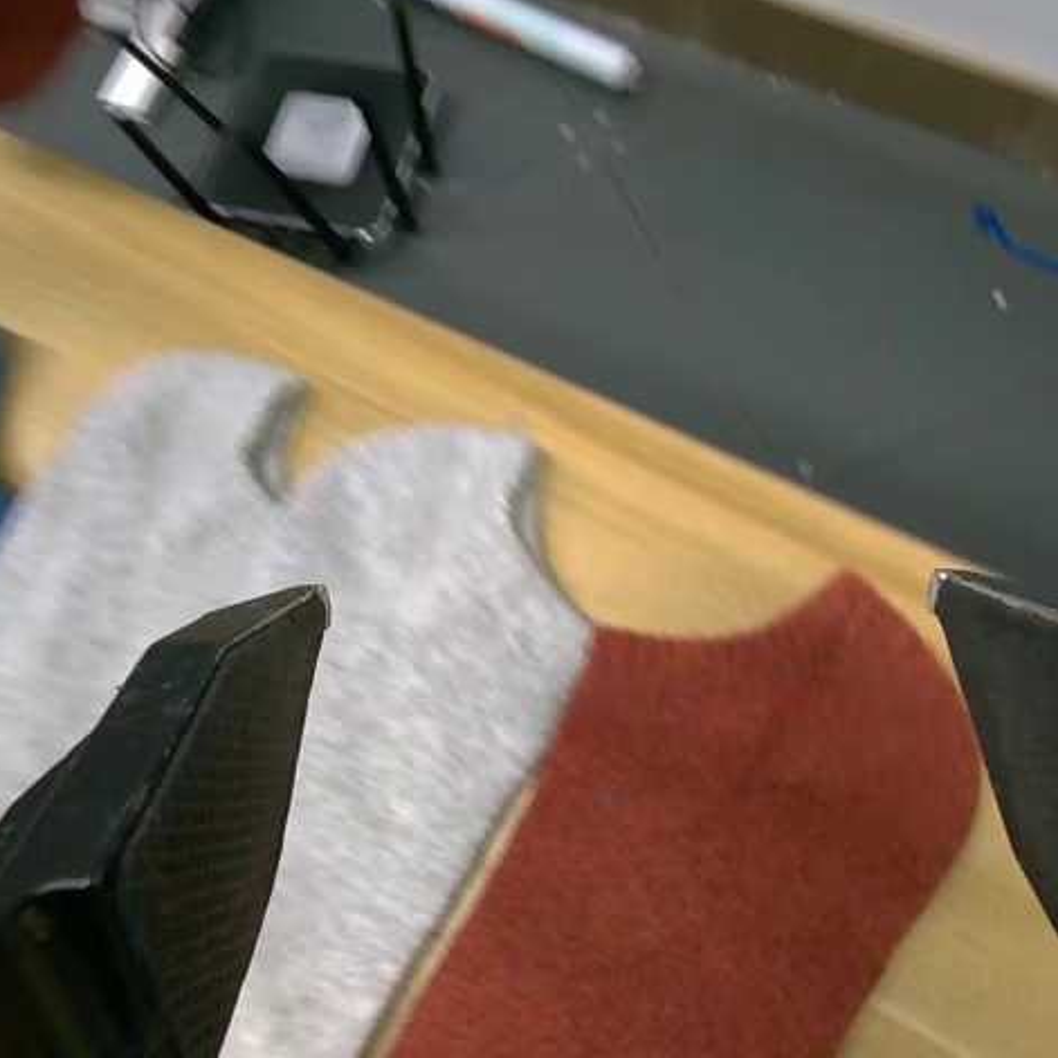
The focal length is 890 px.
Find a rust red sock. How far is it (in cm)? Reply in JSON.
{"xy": [749, 816], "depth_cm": 20.1}
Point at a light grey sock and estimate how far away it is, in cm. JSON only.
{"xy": [160, 520], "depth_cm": 22.6}
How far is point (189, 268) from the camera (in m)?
0.26
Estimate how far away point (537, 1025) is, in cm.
18.8
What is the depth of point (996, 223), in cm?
91.4
